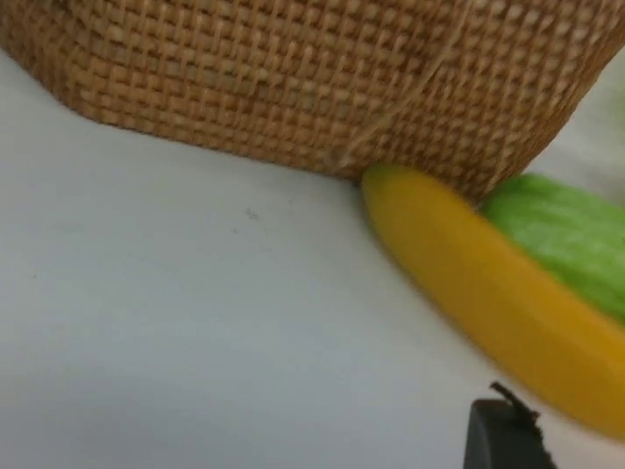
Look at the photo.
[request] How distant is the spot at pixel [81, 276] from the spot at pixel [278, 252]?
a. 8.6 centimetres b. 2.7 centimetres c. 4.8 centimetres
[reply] a
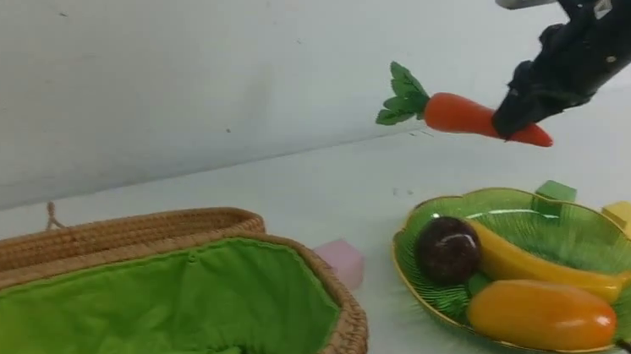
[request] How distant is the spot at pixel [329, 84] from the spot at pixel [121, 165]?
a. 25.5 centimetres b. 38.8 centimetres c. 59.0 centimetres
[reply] a
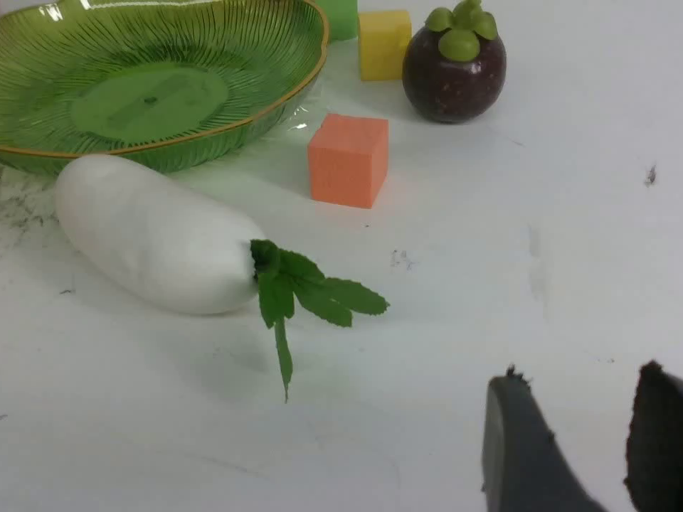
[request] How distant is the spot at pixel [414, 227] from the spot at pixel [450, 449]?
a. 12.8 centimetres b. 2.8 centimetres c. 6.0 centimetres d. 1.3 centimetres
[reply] a
